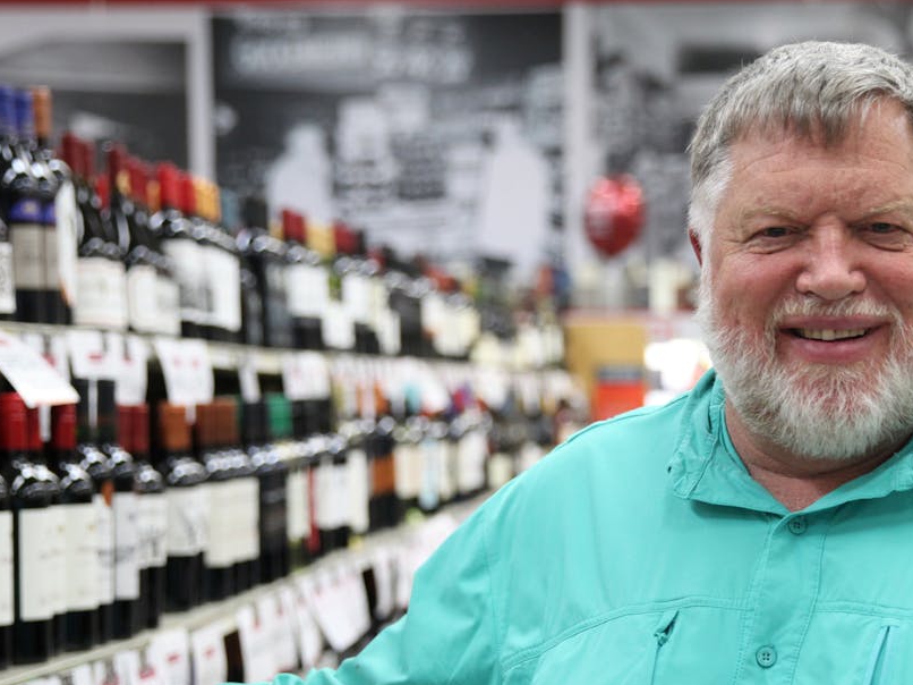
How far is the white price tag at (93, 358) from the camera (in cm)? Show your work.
Endpoints: (90, 330), (90, 381)
True span ≈ 7.6 cm
Apparent span = 381 - 330 = 51 px
Focal length ≈ 1560 px
Distance from the camera = focal length × true span / apparent span = 1560 × 7.6 / 51 = 232.5 cm
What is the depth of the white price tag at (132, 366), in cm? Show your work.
Endpoints: (134, 335), (129, 405)
True span ≈ 11.3 cm
Apparent span = √((134 - 129)² + (405 - 335)²) = 70 px
Distance from the camera = focal length × true span / apparent span = 1560 × 11.3 / 70 = 251.8 cm
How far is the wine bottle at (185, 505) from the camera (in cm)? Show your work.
Endpoints: (179, 406), (190, 608)
True span ≈ 34.7 cm
Apparent span = √((190 - 179)² + (608 - 406)²) = 202 px
Distance from the camera = focal length × true span / apparent span = 1560 × 34.7 / 202 = 268.0 cm
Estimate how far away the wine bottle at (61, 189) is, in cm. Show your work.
Endpoints: (45, 86), (73, 315)
True span ≈ 34.1 cm
Apparent span = √((73 - 45)² + (315 - 86)²) = 231 px
Distance from the camera = focal length × true span / apparent span = 1560 × 34.1 / 231 = 230.3 cm
